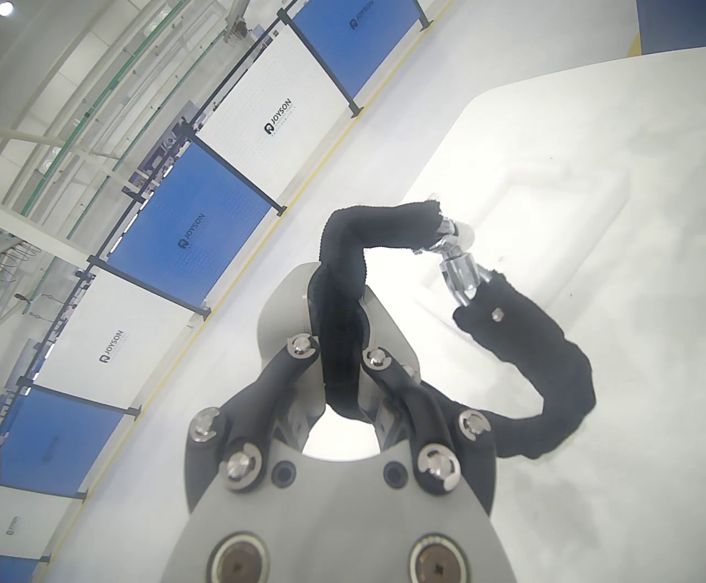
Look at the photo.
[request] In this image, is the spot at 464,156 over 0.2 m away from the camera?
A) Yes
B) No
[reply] A)
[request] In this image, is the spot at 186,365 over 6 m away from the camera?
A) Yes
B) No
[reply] B)
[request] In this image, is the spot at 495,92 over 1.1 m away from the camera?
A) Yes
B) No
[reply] B)
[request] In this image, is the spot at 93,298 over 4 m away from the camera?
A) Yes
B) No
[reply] B)
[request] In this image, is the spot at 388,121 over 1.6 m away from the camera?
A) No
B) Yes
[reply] B)
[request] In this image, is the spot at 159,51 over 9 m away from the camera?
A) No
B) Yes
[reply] A)
